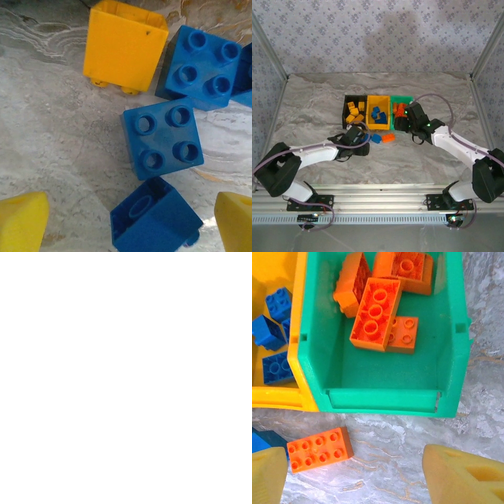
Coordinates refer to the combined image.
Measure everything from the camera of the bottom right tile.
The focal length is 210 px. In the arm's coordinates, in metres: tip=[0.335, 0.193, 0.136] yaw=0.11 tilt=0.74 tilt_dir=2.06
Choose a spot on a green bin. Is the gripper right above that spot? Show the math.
Green bin: pixel (342, 383)
Where the gripper would land: (392, 439)
Offset right in the image: about -0.050 m
Offset up in the image: about 0.060 m
Image right, in the arm's axes = (cos(yaw), sin(yaw)) = (cos(0.11), sin(0.11)) = (0.994, 0.110)
Image up, in the arm's axes = (-sin(yaw), cos(yaw)) = (-0.110, 0.994)
Move = offset right * image right + offset up * image up = -0.050 * (0.994, 0.110) + 0.060 * (-0.110, 0.994) = (-0.056, 0.054) m
New position = tip + move = (0.335, 0.193) + (-0.056, 0.054) = (0.279, 0.247) m
Distance to move = sqrt((-0.056)^2 + 0.054^2) = 0.078 m
Lined up (within 0.02 m)? 0.078 >= 0.02, so no
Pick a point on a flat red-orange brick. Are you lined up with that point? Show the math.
Flat red-orange brick: pixel (320, 449)
Where the gripper would land: (392, 439)
Offset right in the image: about -0.069 m
Offset up in the image: about -0.008 m
Image right, in the arm's axes = (cos(yaw), sin(yaw)) = (cos(0.11), sin(0.11)) = (0.994, 0.110)
Image up, in the arm's axes = (-sin(yaw), cos(yaw)) = (-0.110, 0.994)
Move = offset right * image right + offset up * image up = -0.069 * (0.994, 0.110) + (-0.008) * (-0.110, 0.994) = (-0.068, -0.016) m
New position = tip + move = (0.335, 0.193) + (-0.068, -0.016) = (0.267, 0.177) m
Distance to move = sqrt((-0.068)^2 + (-0.016)^2) = 0.070 m
Lined up (within 0.02 m)? 0.070 >= 0.02, so no
